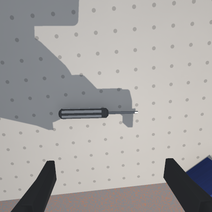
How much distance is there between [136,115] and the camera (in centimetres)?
19.7

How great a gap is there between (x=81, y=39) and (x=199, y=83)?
0.180m

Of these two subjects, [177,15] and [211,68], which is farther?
[211,68]

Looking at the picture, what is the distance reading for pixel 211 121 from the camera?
0.693 ft

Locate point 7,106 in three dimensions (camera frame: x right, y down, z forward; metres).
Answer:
(-0.142, 0.000, 0.176)

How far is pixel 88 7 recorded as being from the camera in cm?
15.8

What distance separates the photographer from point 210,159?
22.8 cm

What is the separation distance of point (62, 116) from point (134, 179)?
16.7 cm

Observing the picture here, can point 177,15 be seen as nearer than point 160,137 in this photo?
Yes

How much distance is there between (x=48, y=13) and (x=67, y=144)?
182 millimetres

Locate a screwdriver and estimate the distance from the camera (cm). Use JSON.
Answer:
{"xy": [88, 113], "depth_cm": 17.4}

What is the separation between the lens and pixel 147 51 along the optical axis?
17.7 cm

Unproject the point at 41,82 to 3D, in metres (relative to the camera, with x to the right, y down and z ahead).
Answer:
(-0.090, -0.033, 0.173)

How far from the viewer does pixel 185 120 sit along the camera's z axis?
20.7cm

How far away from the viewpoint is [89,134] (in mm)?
198

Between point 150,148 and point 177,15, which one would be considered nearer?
point 177,15

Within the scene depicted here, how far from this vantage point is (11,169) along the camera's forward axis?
0.200 meters

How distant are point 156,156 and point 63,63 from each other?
207 millimetres
